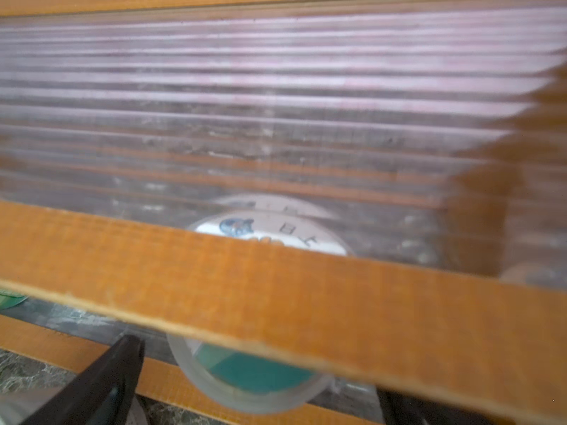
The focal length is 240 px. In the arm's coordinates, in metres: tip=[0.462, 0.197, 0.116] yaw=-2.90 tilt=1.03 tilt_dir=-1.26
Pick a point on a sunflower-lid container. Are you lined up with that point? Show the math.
Sunflower-lid container: pixel (256, 383)
Going straight down, the gripper lands at: (253, 349)
Gap right in the image ≈ 0.001 m
Gap up in the image ≈ -0.011 m
Image right, in the arm's axes = (cos(yaw), sin(yaw)) = (cos(-2.90), sin(-2.90)) = (-0.971, -0.239)
Image up, in the arm's axes = (-sin(yaw), cos(yaw)) = (0.239, -0.971)
Move = gap right × image right + gap up × image up = 0.001 × (-0.971, -0.239) + (-0.011) × (0.239, -0.971) = (-0.004, 0.010) m
Target = tip + move = (0.462, 0.197) + (-0.004, 0.010) = (0.458, 0.207) m
Distance to move = √((-0.004)² + 0.010²) = 0.011 m
Lined up (within 0.02 m)? 0.011 < 0.02, so yes
